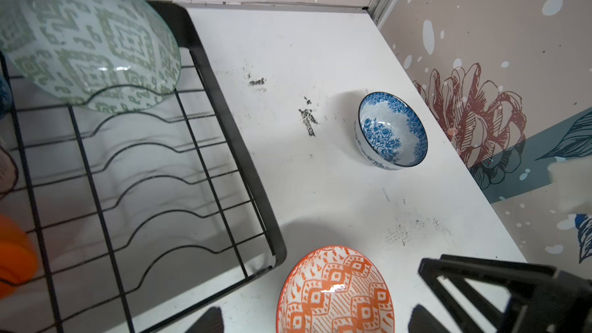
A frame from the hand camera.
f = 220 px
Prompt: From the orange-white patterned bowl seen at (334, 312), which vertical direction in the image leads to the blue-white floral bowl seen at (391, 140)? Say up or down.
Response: Up

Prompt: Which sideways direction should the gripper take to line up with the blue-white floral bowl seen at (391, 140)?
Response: Right

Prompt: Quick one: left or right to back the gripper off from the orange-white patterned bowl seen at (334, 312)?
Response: Left

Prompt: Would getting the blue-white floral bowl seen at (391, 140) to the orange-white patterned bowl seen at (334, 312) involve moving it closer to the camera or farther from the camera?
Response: Closer

